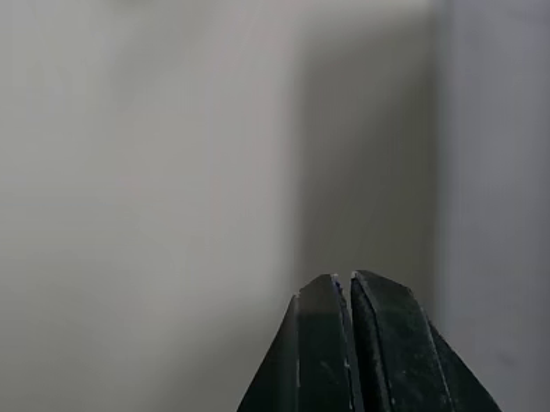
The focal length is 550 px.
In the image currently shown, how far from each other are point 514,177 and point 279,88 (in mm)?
61

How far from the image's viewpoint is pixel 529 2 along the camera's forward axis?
0.427 feet

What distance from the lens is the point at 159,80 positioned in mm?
148

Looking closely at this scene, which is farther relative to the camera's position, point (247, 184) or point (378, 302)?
point (247, 184)

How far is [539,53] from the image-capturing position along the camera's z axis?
0.13 m

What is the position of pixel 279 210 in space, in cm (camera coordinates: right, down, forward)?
(0.1, 0.1, 13.5)

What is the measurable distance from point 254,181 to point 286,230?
0.049 ft

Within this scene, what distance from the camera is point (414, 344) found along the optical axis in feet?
0.23

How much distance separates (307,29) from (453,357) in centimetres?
9.9

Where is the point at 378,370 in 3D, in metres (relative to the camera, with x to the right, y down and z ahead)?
(0.012, 0.020, 0.065)

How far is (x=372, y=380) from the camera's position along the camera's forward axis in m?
0.07

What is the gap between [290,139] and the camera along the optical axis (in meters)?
0.14

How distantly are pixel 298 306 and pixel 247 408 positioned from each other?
0.02 meters

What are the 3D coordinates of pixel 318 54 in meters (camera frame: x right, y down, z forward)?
(0.011, -0.038, 0.140)

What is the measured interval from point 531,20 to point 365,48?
39 mm

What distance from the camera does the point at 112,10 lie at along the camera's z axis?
155 mm

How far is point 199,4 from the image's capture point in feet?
0.49

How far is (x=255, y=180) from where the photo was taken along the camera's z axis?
0.14m
